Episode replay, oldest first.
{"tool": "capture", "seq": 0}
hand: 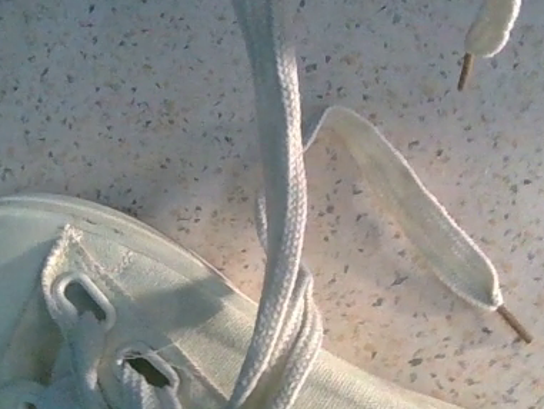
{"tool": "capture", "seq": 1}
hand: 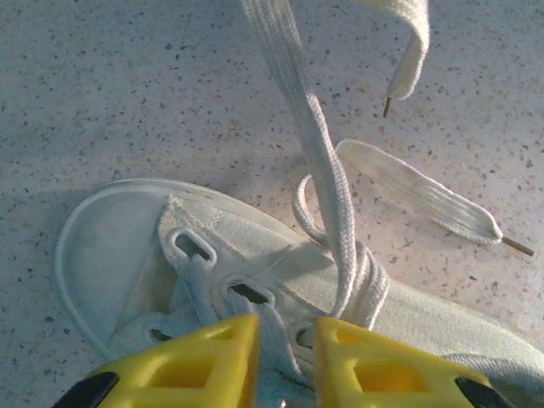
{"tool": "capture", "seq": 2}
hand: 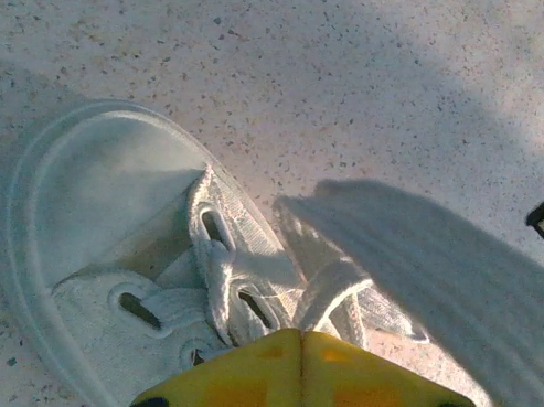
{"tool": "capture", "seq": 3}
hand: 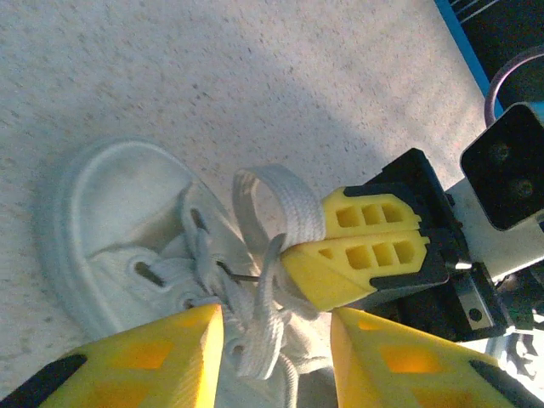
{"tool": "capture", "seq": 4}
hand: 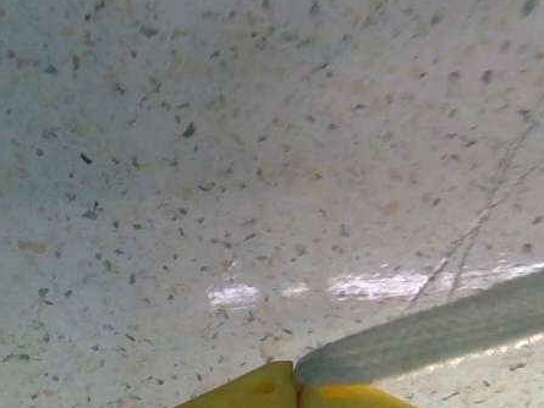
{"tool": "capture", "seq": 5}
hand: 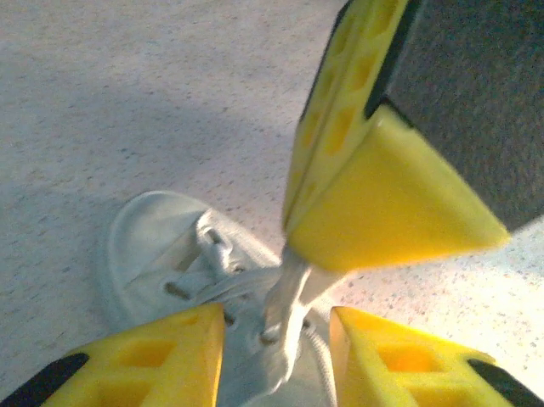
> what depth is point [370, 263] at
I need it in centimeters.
7.1 cm.
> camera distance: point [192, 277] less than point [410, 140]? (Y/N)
N.
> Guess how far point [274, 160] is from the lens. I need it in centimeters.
31.3 cm.
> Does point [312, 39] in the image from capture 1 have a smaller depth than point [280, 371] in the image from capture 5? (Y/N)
N.
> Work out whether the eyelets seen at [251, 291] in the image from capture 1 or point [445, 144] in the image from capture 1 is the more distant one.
Point [445, 144] in the image from capture 1.
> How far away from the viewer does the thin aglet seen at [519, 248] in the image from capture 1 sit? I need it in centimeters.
20.0 cm.
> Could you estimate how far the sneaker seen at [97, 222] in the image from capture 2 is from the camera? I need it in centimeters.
14.4 cm.
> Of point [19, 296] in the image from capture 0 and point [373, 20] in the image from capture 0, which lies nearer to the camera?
Point [19, 296] in the image from capture 0.
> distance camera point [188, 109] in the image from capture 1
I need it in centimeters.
22.3 cm.
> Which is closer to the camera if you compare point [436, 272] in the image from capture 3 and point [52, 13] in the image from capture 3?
Point [436, 272] in the image from capture 3.
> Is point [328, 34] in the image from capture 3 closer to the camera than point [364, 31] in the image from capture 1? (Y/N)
N.
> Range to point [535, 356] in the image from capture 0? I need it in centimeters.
20.6 cm.
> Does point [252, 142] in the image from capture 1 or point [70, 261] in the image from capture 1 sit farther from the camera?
Point [252, 142] in the image from capture 1.
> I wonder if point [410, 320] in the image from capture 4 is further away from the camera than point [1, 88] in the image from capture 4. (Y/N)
Y.
